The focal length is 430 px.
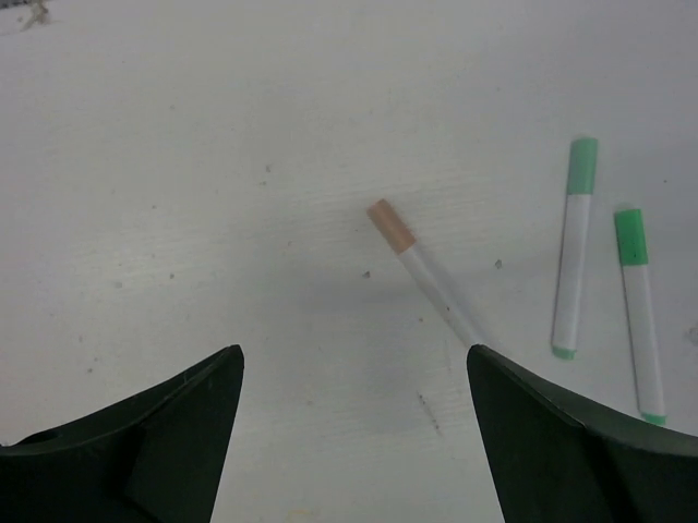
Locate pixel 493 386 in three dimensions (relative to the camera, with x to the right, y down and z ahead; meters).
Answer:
(0.039, 0.034, 0.122)

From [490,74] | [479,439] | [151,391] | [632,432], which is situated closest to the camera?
[632,432]

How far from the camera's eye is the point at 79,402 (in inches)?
10.13

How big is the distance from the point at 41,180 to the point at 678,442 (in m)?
0.303

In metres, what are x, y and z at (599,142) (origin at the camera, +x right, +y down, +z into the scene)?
(0.132, -0.069, 0.233)

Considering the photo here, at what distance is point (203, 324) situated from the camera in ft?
0.822

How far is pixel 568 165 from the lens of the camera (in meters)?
0.235

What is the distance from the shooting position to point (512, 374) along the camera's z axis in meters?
0.112

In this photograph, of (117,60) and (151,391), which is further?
(117,60)

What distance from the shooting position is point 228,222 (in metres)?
0.244

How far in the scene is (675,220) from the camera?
23.6cm

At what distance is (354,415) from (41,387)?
191 millimetres

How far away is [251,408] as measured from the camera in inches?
10.02

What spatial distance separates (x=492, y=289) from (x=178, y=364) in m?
0.189

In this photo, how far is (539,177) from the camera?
23.6 cm

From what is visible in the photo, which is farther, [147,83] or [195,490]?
[147,83]

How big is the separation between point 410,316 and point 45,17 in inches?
10.37

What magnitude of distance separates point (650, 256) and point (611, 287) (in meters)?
0.027

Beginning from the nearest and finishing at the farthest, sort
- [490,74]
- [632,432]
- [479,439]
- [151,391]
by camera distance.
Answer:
[632,432], [151,391], [490,74], [479,439]

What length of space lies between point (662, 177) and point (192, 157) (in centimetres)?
26.2

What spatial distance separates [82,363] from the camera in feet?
0.836

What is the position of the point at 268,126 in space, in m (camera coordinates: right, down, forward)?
(-0.049, -0.079, 0.238)

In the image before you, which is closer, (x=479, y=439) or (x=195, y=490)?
(x=195, y=490)
